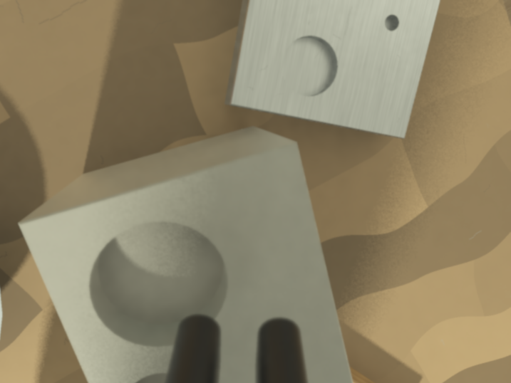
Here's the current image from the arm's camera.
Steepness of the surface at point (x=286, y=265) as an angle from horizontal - 0°
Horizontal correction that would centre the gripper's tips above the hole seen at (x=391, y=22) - 11 centimetres
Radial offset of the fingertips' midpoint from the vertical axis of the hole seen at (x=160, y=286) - 2 centimetres
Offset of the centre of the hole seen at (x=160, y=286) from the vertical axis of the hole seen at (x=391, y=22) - 12 centimetres
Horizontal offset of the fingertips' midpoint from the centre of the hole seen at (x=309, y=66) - 8 centimetres
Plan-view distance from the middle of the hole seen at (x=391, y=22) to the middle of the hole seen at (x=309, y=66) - 4 centimetres
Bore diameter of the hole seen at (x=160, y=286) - 4 centimetres
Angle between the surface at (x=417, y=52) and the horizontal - 0°
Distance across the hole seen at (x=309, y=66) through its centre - 2 centimetres
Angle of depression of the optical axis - 74°
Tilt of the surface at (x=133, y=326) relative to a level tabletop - 90°
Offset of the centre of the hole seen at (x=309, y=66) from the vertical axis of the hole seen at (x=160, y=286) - 9 centimetres
